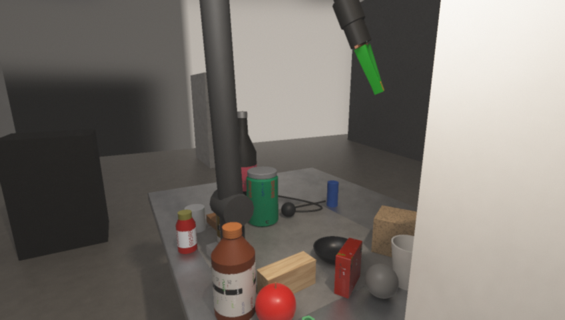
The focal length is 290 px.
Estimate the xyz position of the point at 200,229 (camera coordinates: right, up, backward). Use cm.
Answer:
(-21.0, -17.8, -74.3)

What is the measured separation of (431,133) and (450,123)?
0.085 feet

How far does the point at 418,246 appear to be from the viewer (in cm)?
34.1

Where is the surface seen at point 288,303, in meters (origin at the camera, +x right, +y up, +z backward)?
(0.009, -0.212, -0.428)

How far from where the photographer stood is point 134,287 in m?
1.448

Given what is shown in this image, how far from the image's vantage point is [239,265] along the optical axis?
1.402 feet

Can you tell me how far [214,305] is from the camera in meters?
0.459

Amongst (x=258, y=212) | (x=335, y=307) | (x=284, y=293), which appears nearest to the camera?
(x=284, y=293)

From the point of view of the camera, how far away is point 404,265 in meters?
0.514

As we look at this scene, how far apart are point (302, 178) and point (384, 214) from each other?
0.583m

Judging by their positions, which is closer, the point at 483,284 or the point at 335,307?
the point at 483,284

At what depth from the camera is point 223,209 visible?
513 millimetres

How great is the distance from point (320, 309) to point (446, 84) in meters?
0.392

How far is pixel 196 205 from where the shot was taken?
0.761 m

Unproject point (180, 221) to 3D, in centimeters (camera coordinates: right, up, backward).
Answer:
(-22.3, -13.5, -63.3)

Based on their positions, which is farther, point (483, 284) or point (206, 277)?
point (206, 277)

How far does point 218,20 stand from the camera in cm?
45.2

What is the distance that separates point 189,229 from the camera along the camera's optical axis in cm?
63.6

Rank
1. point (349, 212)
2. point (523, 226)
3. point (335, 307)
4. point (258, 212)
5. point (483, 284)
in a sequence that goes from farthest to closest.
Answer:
point (349, 212) > point (258, 212) > point (335, 307) > point (483, 284) > point (523, 226)

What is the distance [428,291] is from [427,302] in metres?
0.014

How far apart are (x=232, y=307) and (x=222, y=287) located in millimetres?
38

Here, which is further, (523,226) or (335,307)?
(335,307)

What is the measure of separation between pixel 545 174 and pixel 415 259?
177mm
